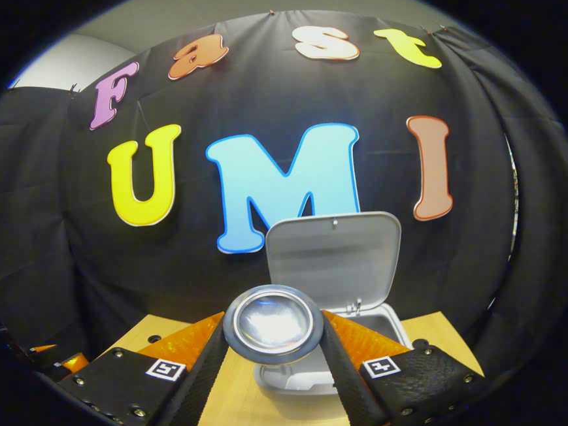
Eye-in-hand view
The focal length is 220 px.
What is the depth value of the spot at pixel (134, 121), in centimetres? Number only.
47

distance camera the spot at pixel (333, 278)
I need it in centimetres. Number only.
29

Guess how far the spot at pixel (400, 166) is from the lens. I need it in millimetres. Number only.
424

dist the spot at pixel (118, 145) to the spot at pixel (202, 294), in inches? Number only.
24

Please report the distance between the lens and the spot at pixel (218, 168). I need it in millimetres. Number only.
460

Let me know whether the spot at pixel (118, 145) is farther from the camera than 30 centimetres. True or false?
true

